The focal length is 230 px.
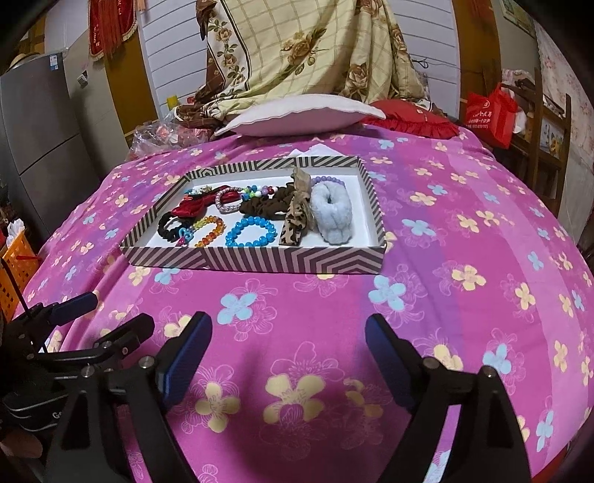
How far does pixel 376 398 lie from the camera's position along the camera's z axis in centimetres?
13.0

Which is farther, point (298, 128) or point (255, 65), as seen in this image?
point (255, 65)

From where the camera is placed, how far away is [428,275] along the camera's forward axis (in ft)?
0.657

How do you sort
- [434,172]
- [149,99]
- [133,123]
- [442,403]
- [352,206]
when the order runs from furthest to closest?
[133,123] → [149,99] → [434,172] → [352,206] → [442,403]

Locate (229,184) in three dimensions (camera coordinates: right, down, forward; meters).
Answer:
(-0.106, -0.130, 0.402)

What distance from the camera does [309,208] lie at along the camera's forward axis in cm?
24.9

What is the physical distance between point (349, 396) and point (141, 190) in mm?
613

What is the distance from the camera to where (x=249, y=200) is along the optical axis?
0.998ft

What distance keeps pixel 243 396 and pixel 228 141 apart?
662mm

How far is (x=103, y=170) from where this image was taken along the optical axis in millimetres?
1279

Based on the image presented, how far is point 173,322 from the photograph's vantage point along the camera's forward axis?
0.659 ft

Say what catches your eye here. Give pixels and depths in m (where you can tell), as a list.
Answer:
- brown scrunchie (263, 206): 0.292 m
- orange bead bracelet (209, 230)
- red bow (195, 207): 0.320 m
- orange basket (14, 268)
- striped shallow box (259, 260): 0.219 m
- black scrunchie (169, 226)

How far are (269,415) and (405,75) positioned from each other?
1.175m

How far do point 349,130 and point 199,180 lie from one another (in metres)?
0.435

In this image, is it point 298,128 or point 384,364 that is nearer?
point 384,364

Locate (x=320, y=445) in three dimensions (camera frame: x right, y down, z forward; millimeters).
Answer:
(23, 129, 112)

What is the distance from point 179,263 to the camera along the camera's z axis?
9.73 inches

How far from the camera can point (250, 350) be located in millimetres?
175
